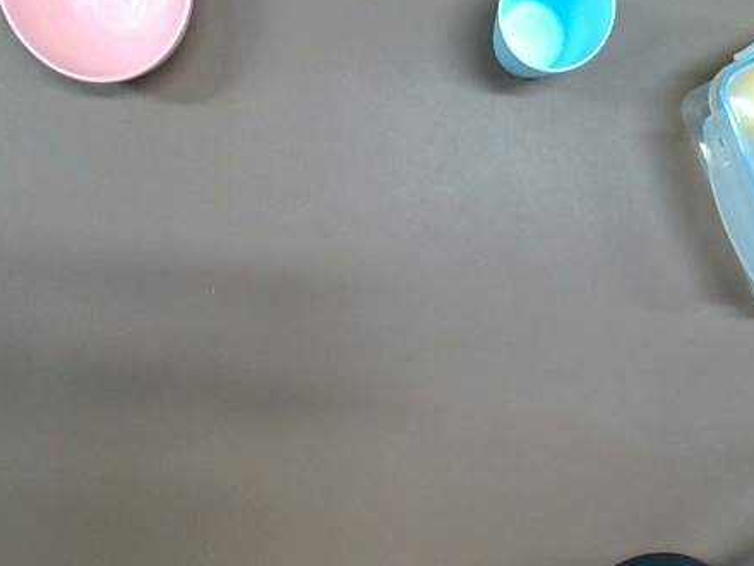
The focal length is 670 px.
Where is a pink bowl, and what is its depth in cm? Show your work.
Pixel: (98, 6)
Opposite edges: (2, 9), (191, 9)
Size in pixels = 191 - 2 = 189 px
Physical size ≈ 12.6 cm
Depth = focal length × physical size / size in pixels = 670 × 12.6 / 189 = 44.7 cm
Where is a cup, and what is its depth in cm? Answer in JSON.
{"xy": [556, 9], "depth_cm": 48.7}
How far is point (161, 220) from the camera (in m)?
0.53
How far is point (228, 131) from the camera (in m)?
0.51
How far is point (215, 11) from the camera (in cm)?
49.5
